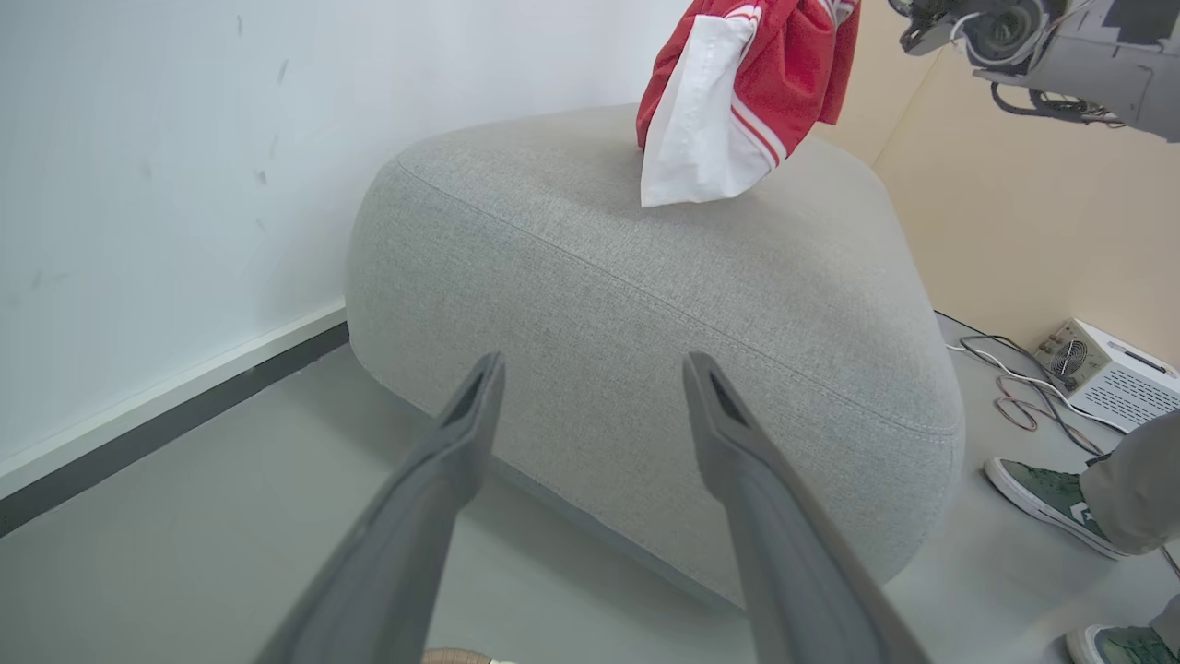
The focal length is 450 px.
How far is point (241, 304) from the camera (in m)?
0.45
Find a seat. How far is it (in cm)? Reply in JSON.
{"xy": [644, 304], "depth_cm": 32.2}
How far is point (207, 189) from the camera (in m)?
0.37
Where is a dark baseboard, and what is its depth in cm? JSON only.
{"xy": [167, 415], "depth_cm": 42.1}
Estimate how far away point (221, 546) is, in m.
0.39
